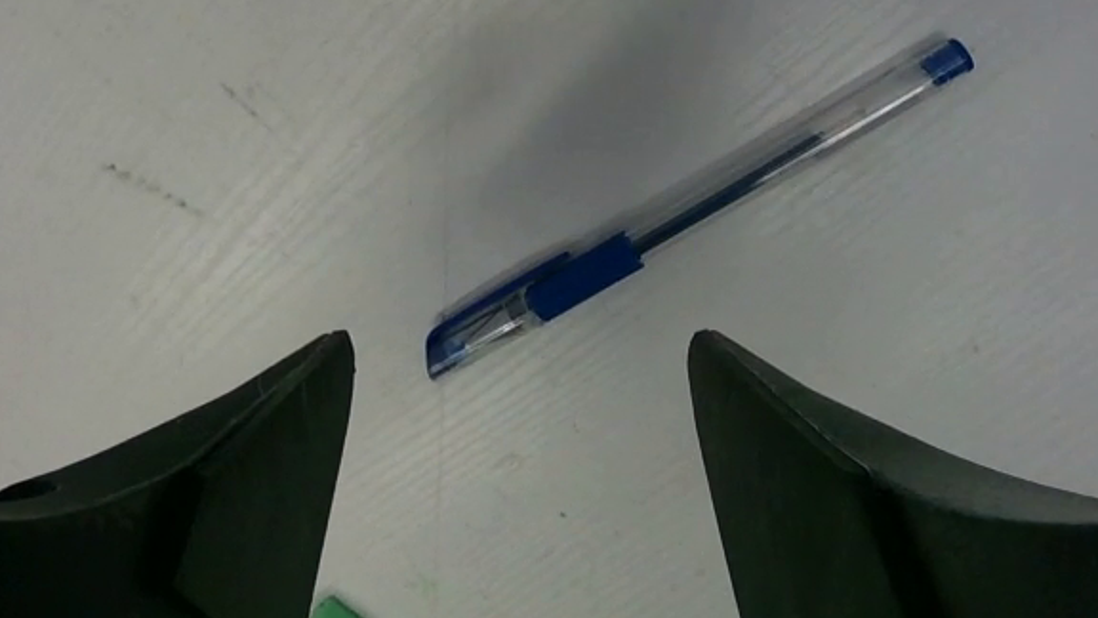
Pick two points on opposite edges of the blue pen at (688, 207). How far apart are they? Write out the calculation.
Physical span ≈ 14.7 cm
Endpoints: (427, 359), (965, 48)
Span in pixels = √((965 - 427)² + (359 - 48)²) = 621 px
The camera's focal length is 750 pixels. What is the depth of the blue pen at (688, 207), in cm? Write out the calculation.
Depth = focal length × physical span / span in pixels = 750 × 14.7 / 621 = 17.8 cm
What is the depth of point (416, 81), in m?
0.18
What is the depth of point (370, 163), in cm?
19.0
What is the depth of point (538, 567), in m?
0.23
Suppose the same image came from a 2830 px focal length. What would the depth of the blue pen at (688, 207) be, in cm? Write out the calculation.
Depth = focal length × physical span / span in pixels = 2830 × 14.7 / 621 = 67.0 cm
